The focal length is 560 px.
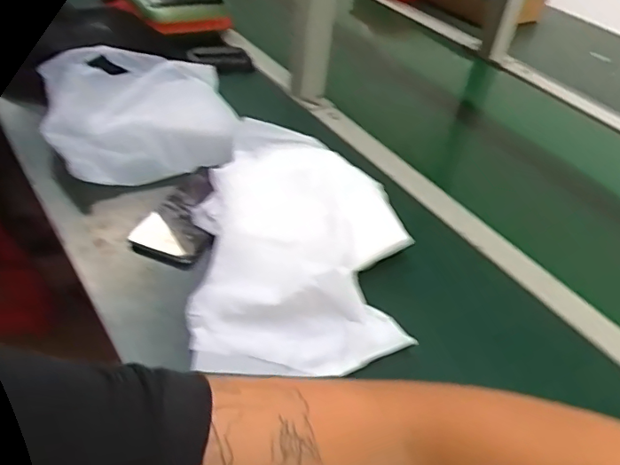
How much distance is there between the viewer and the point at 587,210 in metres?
1.072

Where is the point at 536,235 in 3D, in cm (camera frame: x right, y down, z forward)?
(47.2, 0.7, 115.8)

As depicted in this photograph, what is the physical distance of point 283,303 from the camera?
52.1 cm

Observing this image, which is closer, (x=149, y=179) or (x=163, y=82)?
(x=149, y=179)

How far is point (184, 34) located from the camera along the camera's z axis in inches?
39.87

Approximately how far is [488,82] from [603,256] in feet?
1.334

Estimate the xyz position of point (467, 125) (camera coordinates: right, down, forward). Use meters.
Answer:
(0.335, -0.227, 1.179)

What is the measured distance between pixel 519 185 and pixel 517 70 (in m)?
0.232

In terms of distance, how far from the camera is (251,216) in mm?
606

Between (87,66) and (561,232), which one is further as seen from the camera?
(561,232)

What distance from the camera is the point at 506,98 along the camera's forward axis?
109.6 cm

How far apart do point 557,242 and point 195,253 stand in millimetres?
825

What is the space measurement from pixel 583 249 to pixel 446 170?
1.195 ft

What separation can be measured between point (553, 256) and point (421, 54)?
58.9 cm

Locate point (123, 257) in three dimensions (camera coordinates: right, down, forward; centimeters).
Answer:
(-19.5, 2.6, 58.1)

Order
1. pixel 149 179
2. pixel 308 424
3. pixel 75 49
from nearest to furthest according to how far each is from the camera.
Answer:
pixel 308 424
pixel 149 179
pixel 75 49

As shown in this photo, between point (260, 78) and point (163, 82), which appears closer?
point (163, 82)

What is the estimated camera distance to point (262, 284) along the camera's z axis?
21.45 inches

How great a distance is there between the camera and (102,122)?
743mm

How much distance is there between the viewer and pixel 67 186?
2.167ft

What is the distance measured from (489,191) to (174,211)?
0.801 m

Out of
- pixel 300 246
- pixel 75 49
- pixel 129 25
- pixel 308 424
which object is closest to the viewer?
pixel 308 424

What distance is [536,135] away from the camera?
1.090m
